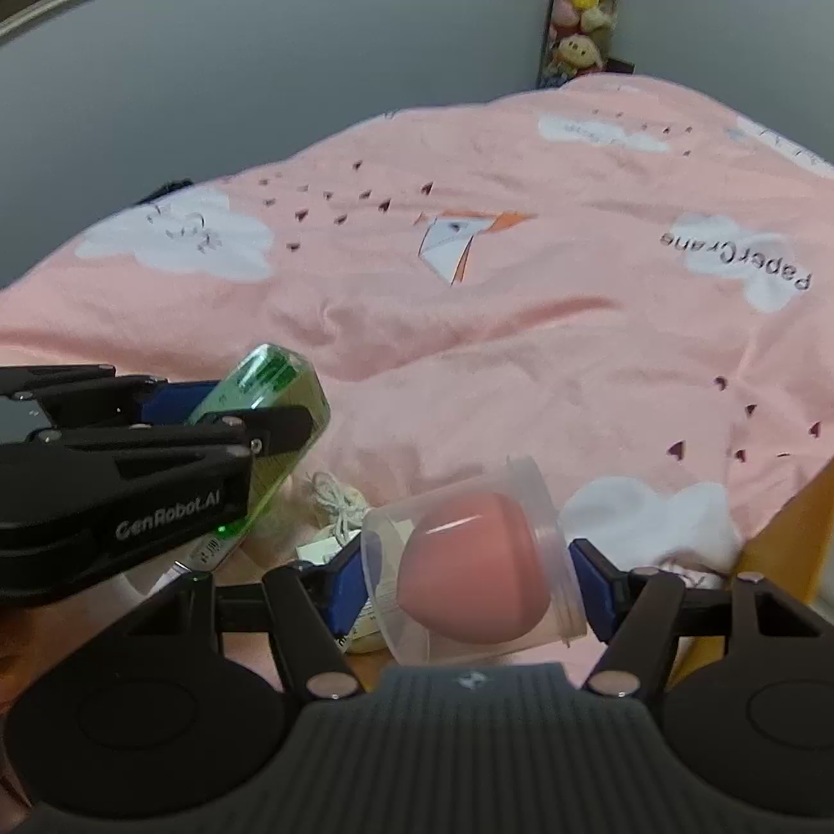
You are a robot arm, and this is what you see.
Width-wise, the pink sponge at <469, 577> comes in at 4 cm.
The pink sponge at <469, 577> lies at roughly 11 cm from the camera.
